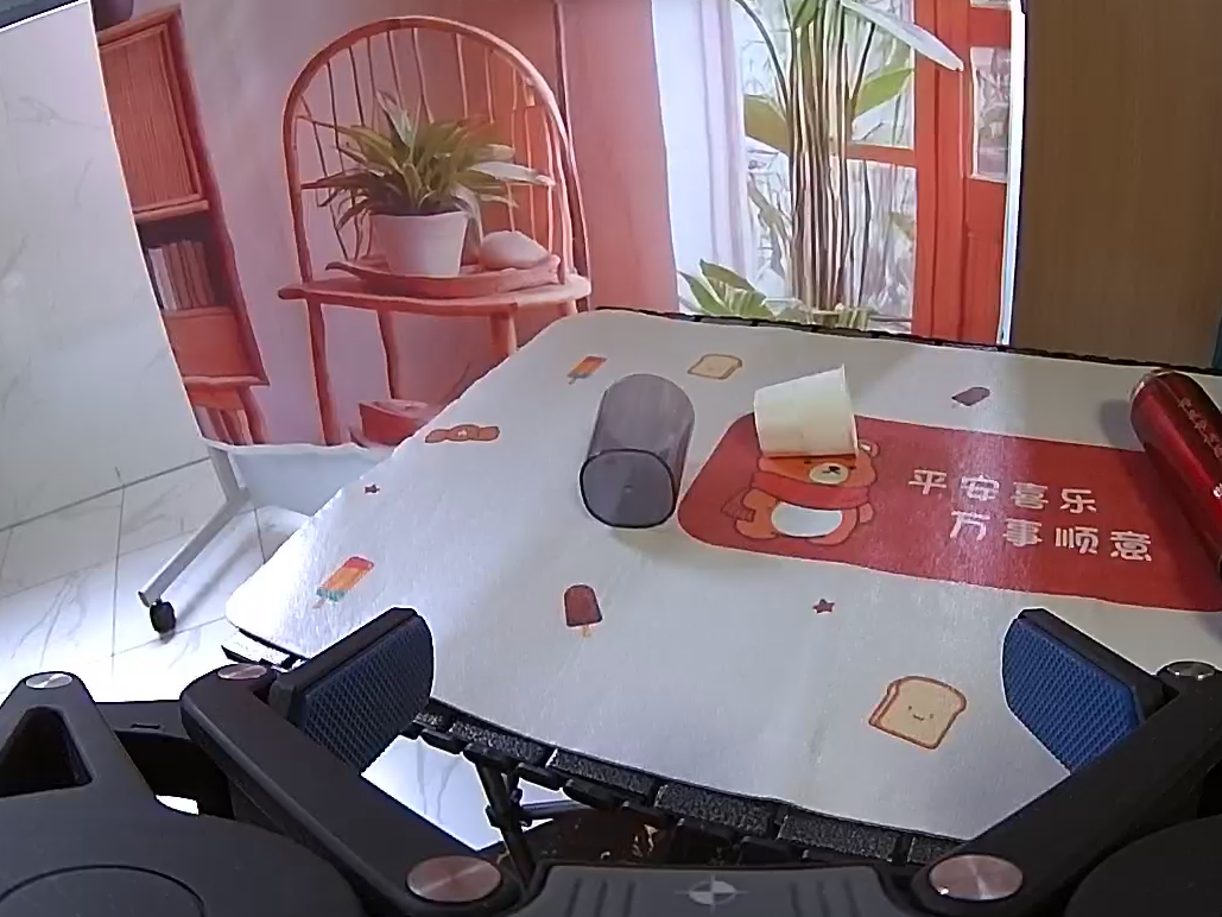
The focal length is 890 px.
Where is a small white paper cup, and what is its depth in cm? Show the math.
Position in the image: (803, 413)
Opposite edges: (755, 425), (851, 409)
Span in the image = sqrt((851 - 755)^2 + (425 - 409)^2) = 97 px
Real span ≈ 6.8 cm
Distance = focal length * real span / span in the image = 890 * 6.8 / 97 = 62.4 cm
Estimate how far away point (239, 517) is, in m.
1.430
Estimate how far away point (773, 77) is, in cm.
91.5
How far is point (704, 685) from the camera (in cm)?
45.3
